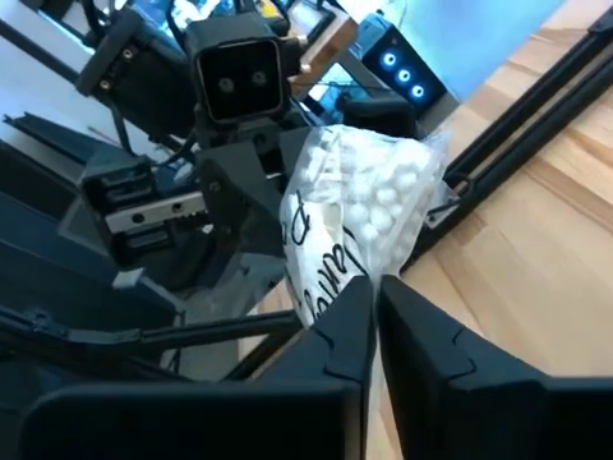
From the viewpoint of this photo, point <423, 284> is 0.48 m away.
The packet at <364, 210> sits 0.12 m from the camera.
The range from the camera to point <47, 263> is 2.87 m.
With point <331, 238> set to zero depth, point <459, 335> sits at -0.06 m.
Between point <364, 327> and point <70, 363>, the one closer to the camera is point <364, 327>.
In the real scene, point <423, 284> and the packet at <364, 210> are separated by 0.39 m, point to point.
